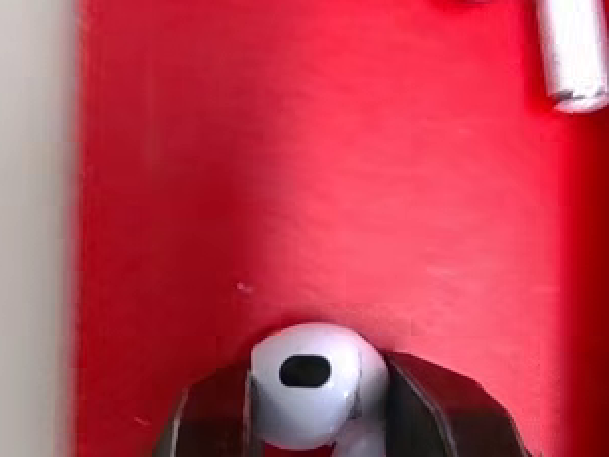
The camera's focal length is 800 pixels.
### Between pixel x=92, y=350 and pixel x=181, y=13, what's the distance? [inches] Round it.
2

### Pixel x=318, y=122 — depth? [inches] Round it.
4

### What's the camera's distance to pixel x=280, y=112? [inches] Round it.
4

### the depth at pixel x=92, y=350? [inches] Round it.
4

### Estimate how far from the lens pixel x=181, y=13 is. [inches] Round it.
4

